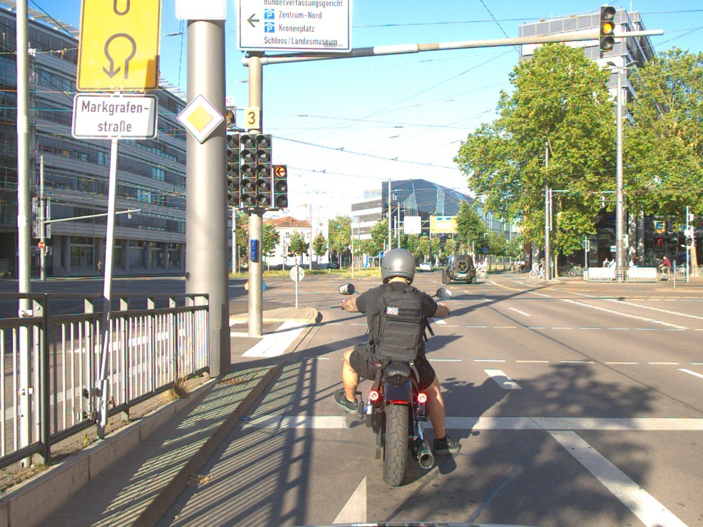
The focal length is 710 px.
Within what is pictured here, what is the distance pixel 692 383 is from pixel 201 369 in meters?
6.23

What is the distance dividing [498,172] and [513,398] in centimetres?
6147

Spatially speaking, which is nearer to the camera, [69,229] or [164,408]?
[164,408]

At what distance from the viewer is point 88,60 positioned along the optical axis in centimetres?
540

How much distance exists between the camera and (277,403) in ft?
24.9

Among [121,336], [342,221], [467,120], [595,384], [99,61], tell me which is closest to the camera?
[99,61]

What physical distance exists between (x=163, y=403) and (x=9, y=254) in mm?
75029

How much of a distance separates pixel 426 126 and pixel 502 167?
133 feet

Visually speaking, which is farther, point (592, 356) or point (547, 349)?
point (547, 349)

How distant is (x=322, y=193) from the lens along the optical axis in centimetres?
4417

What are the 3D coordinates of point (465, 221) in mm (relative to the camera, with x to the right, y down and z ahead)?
(12046, -4225, 74236)

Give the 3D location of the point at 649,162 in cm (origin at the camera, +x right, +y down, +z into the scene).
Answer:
(2534, -816, 5916)

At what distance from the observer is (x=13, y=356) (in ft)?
12.8

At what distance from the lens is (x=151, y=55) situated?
5303 mm

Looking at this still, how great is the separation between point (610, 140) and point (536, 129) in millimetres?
6358

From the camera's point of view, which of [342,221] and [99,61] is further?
[342,221]

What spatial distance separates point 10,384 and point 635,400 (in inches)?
255

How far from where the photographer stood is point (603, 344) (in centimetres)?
1341

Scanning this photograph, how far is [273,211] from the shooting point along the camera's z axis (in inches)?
558

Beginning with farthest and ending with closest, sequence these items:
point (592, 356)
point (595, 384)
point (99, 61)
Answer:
point (592, 356) → point (595, 384) → point (99, 61)

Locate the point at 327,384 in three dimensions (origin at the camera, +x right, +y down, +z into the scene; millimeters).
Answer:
(-304, 1435, 8872)

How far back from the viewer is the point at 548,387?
8.59 metres

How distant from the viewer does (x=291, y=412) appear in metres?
7.36
